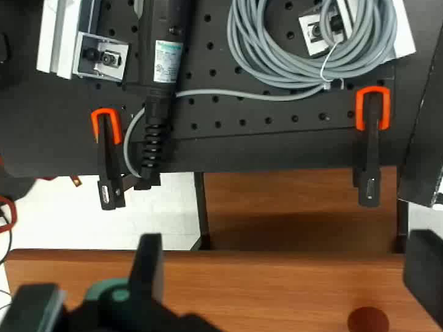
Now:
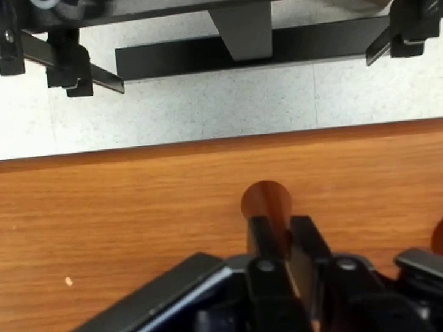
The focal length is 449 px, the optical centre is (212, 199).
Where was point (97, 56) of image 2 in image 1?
hidden
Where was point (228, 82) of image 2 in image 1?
hidden
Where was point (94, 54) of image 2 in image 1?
hidden
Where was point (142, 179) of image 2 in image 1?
[191, 274]
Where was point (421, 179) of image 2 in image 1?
[342, 290]
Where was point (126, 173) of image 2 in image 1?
[183, 270]
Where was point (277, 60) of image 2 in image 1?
hidden
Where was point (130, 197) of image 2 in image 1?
[185, 282]
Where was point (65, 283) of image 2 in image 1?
hidden
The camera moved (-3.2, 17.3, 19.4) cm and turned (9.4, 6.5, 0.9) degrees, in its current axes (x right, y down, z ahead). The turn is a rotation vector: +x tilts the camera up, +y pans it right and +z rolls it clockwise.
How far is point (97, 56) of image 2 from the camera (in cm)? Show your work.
Match in image 1: hidden, so can't triangulate
Depth ≈ 101.2 cm
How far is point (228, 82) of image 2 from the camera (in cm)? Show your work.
Match in image 1: hidden, so can't triangulate
Depth ≈ 98.6 cm
